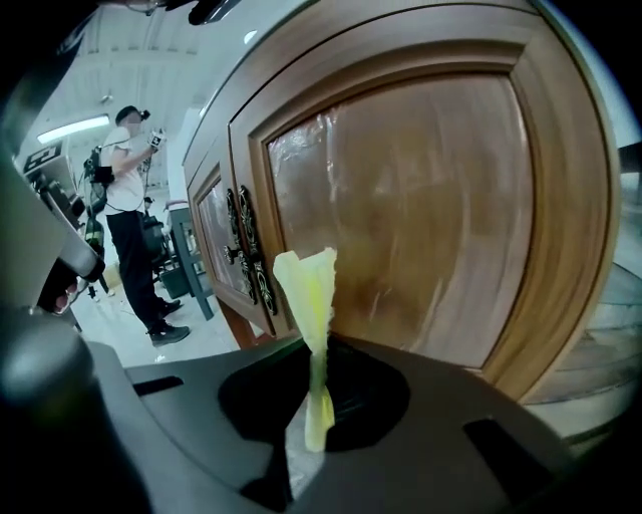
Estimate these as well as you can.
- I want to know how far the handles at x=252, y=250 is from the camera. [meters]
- approx. 0.147 m
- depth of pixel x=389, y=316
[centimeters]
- approx. 9.5 cm
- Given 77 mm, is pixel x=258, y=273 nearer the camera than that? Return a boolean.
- false
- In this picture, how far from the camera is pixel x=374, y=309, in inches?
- approx. 3.9 in
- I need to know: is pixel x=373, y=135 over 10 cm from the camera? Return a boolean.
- false
